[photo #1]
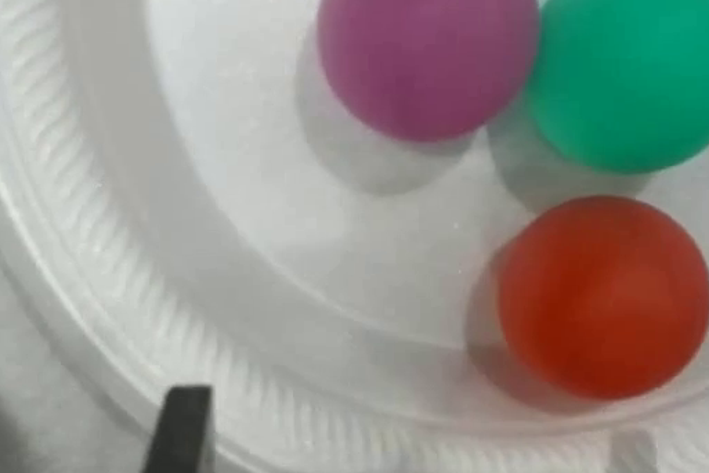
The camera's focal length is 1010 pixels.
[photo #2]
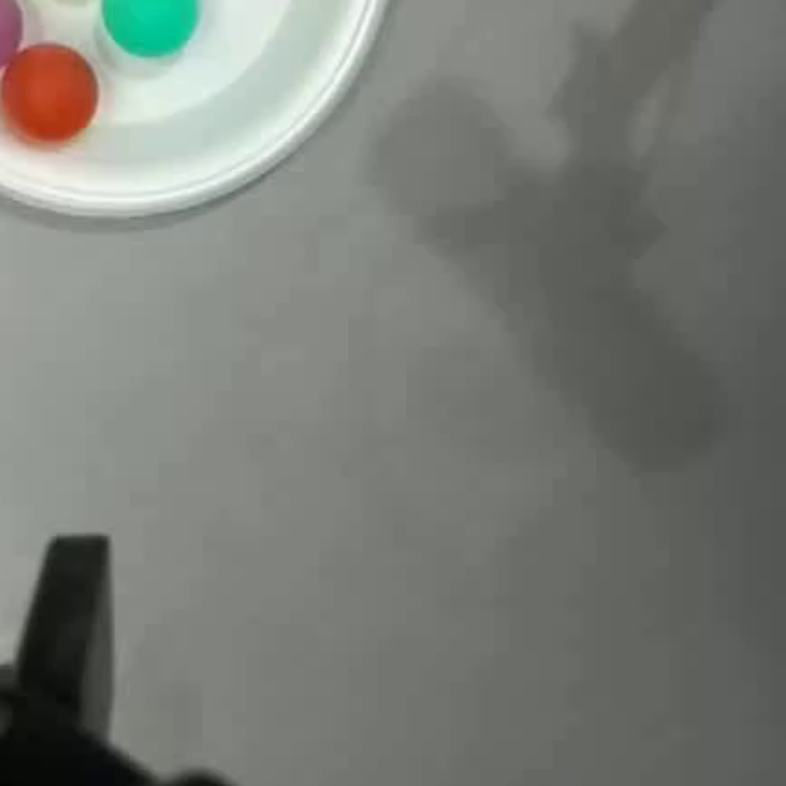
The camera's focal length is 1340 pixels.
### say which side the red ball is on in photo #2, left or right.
left

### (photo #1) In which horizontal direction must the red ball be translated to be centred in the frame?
left

